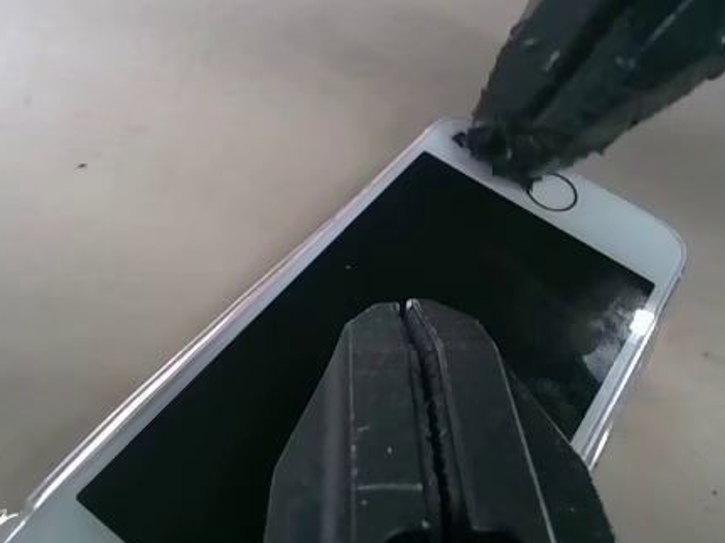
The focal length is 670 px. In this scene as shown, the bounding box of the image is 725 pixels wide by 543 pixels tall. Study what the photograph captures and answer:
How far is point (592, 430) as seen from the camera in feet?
0.352

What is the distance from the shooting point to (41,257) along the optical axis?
109 millimetres

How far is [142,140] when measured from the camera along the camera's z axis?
0.422ft

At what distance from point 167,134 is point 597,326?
0.089 metres

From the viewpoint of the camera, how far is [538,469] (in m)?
0.061

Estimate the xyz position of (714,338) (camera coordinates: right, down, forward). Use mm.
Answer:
(68, 13, 130)

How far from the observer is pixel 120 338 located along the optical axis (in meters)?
0.103

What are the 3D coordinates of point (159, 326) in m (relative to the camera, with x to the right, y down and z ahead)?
(-0.033, 0.009, 0.105)

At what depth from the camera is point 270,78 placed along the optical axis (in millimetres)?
148

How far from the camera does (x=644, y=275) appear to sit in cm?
12.8

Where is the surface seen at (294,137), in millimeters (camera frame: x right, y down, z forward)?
(-14, -28, 139)

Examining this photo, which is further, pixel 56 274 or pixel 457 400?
pixel 56 274

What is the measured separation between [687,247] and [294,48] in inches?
3.87

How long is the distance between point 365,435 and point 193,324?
5.1cm

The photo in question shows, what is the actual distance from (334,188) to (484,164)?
3.1cm

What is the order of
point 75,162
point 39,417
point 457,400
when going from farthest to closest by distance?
point 75,162
point 39,417
point 457,400

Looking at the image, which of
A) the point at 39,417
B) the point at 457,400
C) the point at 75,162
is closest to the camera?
the point at 457,400

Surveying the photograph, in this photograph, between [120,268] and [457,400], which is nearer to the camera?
[457,400]

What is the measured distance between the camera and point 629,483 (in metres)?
0.106

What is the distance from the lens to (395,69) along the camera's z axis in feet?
0.522

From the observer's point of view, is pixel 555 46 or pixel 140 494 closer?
pixel 140 494

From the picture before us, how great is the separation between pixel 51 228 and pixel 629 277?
105 mm

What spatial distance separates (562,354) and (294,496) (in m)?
0.066
